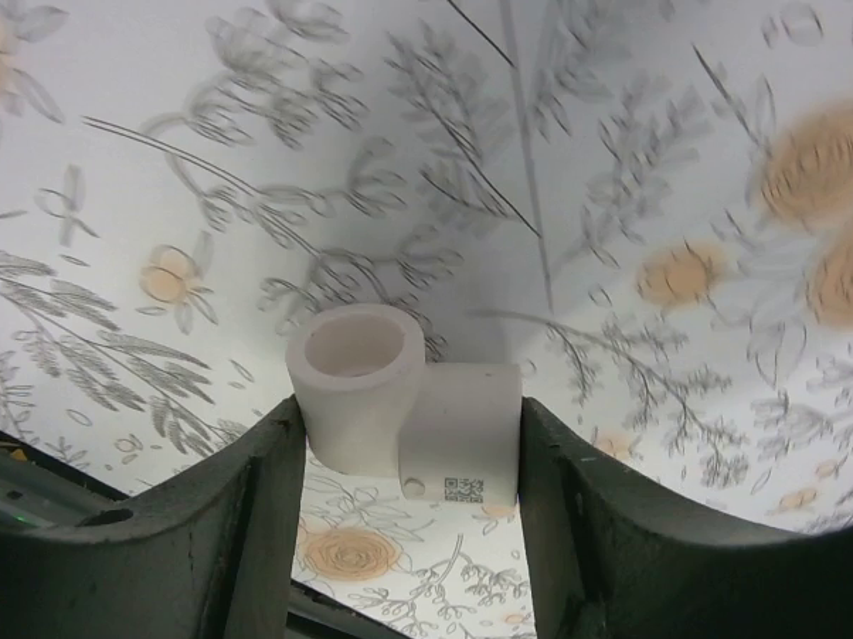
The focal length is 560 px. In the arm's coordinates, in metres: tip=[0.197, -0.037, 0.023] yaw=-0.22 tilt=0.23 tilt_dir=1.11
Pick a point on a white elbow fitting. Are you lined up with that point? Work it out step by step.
White elbow fitting: at (388, 414)
Going straight down, the gripper lands at: (413, 414)
Offset right in the picture ≈ -0.006 m
Offset up in the picture ≈ 0.016 m
Picture right, in the arm's axes = (cos(yaw), sin(yaw)) = (cos(-0.22), sin(-0.22)) = (0.976, -0.218)
Picture up, in the arm's axes = (-sin(yaw), cos(yaw)) = (0.218, 0.976)
Move = offset right · picture right + offset up · picture up = -0.006 · (0.976, -0.218) + 0.016 · (0.218, 0.976) = (-0.002, 0.017) m
Target = tip + move = (0.197, -0.037) + (-0.002, 0.017) = (0.195, -0.020) m
Distance to move = √((-0.002)² + 0.017²) = 0.017 m
Lined up (within 0.02 m)? 0.017 < 0.02, so yes
